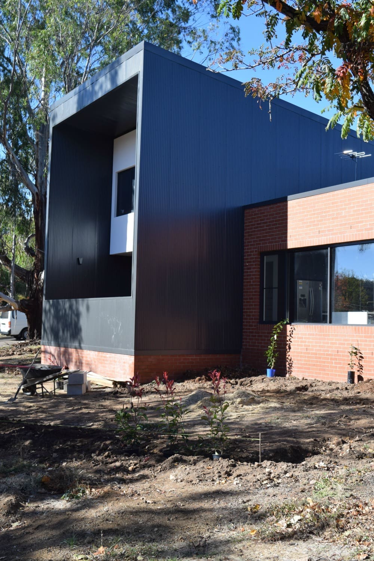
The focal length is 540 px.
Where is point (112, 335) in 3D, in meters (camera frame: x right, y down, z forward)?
(-1.81, 1.33, 13.25)

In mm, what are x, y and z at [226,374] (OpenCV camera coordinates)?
(965, 2289, 13188)

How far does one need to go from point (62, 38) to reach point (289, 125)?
12.8m

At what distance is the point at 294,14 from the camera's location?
5.74 m

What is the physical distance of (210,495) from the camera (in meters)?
4.93

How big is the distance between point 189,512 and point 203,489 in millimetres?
571

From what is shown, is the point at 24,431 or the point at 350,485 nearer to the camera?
the point at 350,485

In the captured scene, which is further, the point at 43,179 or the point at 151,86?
the point at 43,179

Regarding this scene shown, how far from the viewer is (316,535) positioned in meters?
4.04

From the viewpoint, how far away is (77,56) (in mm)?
24859

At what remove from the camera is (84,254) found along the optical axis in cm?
1691

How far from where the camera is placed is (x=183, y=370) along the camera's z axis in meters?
13.2

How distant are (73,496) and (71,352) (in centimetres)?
1036

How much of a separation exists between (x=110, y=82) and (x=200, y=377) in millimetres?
7925

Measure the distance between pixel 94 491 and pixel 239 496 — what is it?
1373 mm

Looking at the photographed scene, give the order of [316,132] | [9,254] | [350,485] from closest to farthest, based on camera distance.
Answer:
1. [350,485]
2. [316,132]
3. [9,254]

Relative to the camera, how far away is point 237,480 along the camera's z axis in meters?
5.28

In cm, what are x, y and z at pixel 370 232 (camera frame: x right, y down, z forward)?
(382, -101, 1131)

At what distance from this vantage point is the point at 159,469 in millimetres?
5754

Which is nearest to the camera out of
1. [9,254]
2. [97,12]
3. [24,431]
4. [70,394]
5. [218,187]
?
[24,431]

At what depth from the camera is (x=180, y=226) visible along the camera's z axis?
13.5 m

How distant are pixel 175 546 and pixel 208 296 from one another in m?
10.0

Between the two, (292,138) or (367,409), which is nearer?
(367,409)
